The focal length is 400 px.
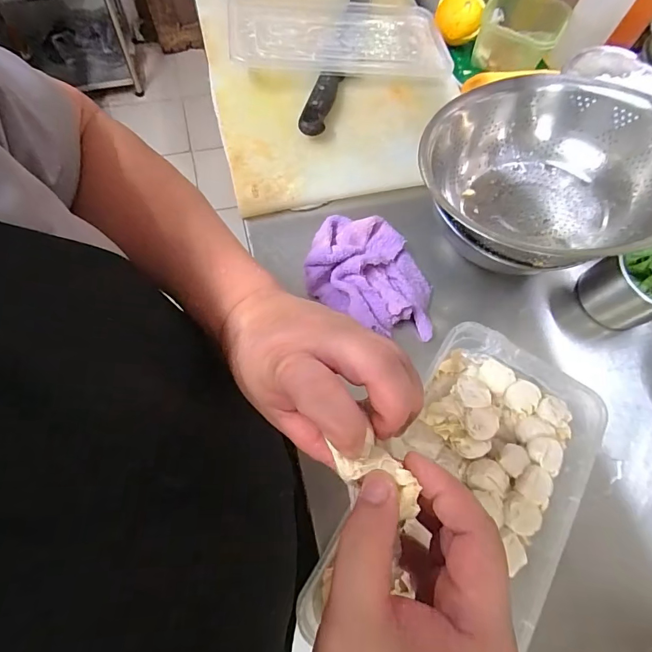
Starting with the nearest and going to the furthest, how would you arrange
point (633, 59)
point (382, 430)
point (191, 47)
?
point (382, 430) < point (633, 59) < point (191, 47)

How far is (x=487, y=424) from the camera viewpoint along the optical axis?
0.381 m

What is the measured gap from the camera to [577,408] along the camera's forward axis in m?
0.395

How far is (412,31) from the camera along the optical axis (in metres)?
0.598

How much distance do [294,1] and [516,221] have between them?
1.601ft

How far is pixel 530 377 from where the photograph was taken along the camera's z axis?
406mm

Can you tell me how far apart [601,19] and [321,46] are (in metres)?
0.402

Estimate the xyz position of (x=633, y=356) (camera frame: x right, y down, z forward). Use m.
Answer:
(0.364, 0.035, 0.475)

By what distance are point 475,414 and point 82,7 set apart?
5.809 feet

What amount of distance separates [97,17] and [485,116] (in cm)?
154.6

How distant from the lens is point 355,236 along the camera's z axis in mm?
468

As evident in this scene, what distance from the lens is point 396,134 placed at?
54.3 centimetres

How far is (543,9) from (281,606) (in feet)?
2.772

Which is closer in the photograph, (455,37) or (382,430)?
(382,430)

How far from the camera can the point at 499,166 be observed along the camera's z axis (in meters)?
0.505

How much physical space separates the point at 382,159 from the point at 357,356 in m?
0.409

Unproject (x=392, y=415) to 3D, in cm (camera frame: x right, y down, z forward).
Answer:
(3.4, 4.6, 20.6)

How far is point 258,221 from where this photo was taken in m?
0.511

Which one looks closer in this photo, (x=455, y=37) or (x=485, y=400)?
(x=485, y=400)

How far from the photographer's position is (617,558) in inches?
15.65

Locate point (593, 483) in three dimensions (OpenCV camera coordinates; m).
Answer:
(0.277, 0.163, 0.418)

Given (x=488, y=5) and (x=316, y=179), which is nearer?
(x=316, y=179)

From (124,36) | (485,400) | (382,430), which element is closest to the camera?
(382,430)
